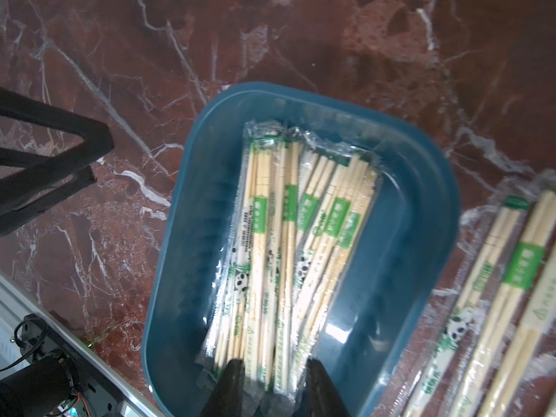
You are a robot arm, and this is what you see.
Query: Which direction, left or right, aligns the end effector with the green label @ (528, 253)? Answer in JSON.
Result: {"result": "right"}
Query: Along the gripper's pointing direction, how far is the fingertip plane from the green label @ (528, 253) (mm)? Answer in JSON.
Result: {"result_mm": 72}
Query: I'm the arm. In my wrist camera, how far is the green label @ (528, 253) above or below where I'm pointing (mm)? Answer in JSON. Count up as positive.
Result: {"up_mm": 3}
